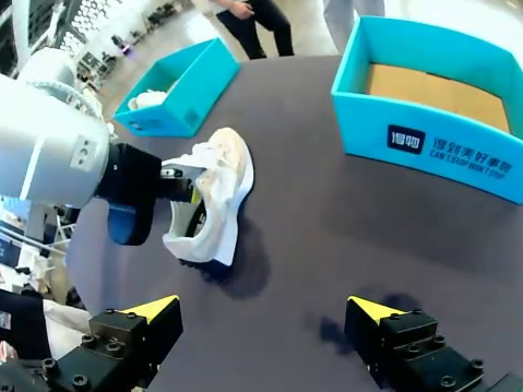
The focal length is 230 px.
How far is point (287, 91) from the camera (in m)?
0.502
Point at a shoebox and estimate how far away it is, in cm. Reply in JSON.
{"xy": [435, 101], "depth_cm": 33.0}
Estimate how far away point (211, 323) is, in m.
0.375
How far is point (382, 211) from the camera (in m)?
0.325
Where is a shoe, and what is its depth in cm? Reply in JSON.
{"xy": [203, 232], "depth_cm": 34.5}
